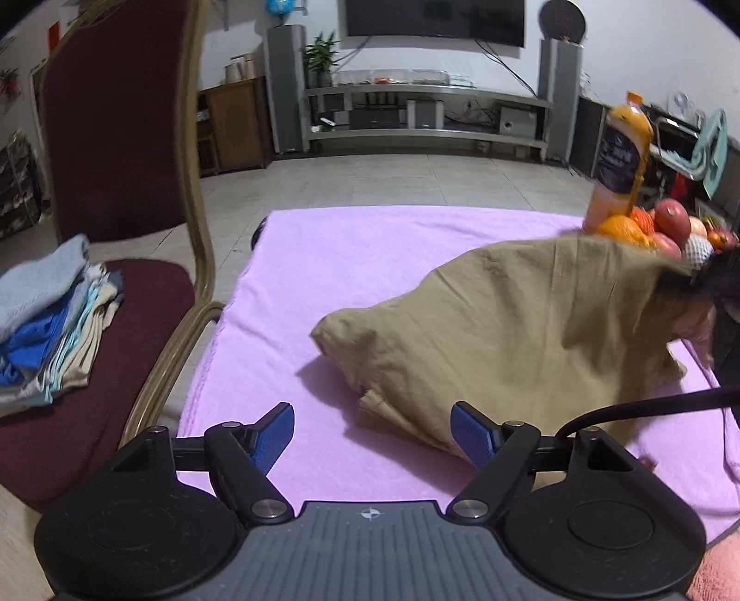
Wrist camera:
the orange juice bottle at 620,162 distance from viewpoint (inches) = 16.2
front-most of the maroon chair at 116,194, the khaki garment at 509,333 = khaki garment
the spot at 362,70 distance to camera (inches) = 74.1
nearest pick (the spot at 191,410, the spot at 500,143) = spot at 191,410
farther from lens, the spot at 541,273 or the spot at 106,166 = spot at 106,166
